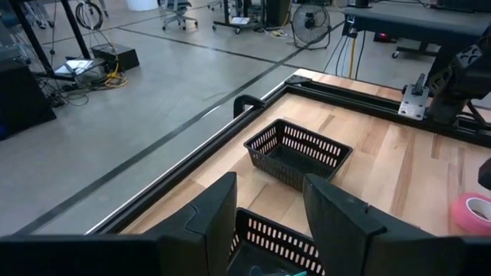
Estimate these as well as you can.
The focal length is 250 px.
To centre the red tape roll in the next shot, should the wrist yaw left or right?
Right.
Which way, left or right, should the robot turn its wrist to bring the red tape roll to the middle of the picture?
Right.
